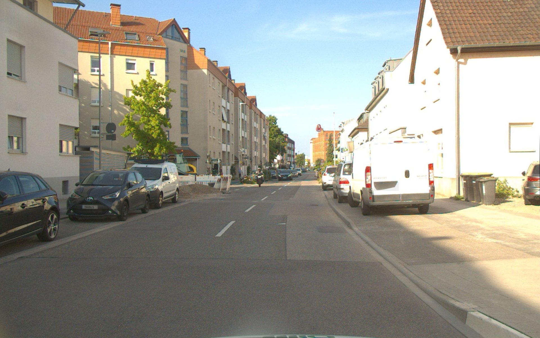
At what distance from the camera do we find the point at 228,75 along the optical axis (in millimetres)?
68111

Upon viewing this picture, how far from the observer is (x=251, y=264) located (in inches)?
281

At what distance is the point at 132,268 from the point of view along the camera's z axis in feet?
22.3

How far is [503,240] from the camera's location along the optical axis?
348 inches

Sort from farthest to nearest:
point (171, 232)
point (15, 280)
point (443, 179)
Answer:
1. point (443, 179)
2. point (171, 232)
3. point (15, 280)

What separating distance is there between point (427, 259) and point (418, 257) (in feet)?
0.84

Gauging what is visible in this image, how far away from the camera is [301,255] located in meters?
8.01

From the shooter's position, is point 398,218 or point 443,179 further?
point 443,179

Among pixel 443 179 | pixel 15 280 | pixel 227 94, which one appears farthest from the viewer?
pixel 227 94

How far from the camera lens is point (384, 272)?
6.97m

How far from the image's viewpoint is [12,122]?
17.7 metres

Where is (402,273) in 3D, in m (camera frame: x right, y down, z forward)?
(1.93, 1.53, 6.84)

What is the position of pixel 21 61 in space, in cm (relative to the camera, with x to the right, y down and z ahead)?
(-1014, -398, 1820)

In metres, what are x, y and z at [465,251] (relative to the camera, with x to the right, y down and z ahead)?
(3.42, 1.45, 8.13)

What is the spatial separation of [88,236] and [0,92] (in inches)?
377

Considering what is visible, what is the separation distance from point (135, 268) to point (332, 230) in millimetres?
5893

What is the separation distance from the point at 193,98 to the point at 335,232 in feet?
135

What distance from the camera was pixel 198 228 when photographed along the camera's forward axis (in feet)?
38.0

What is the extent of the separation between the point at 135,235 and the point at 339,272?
17.9 feet

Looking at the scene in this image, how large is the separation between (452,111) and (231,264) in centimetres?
1503

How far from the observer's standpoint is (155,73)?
44.8 metres

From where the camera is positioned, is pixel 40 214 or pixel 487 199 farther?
pixel 487 199

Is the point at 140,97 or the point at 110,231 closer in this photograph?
the point at 110,231
